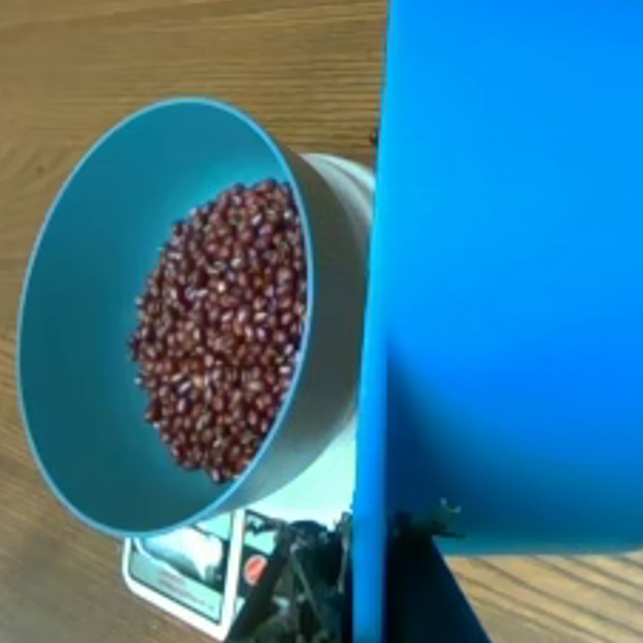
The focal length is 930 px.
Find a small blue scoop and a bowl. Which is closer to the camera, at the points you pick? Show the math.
Small blue scoop: pixel (578, 266), depth ≈ 9.3 cm
Bowl: pixel (189, 149), depth ≈ 39.6 cm
Compare the depths: 9.3 < 39.6
Answer: small blue scoop
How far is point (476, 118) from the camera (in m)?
0.095
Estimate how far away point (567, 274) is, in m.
0.093
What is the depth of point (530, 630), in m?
0.344
